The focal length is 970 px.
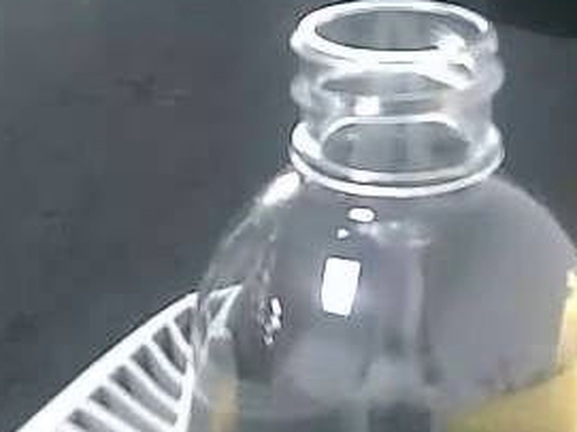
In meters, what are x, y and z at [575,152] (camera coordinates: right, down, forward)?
(0.106, -0.023, 0.350)

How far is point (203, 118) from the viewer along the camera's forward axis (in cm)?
36.8

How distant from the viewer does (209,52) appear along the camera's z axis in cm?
40.8

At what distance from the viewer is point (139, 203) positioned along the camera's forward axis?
1.077 feet

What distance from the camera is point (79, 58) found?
15.87 inches

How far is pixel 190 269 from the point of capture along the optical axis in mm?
302

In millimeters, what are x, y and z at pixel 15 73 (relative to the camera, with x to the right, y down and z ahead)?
(-107, -57, 394)

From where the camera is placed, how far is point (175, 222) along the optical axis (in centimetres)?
32.0

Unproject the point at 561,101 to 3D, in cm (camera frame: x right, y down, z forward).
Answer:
(10.9, -4.6, 37.8)

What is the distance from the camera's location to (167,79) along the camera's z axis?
390 mm

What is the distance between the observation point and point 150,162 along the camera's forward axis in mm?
346

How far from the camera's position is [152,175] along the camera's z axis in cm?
34.0
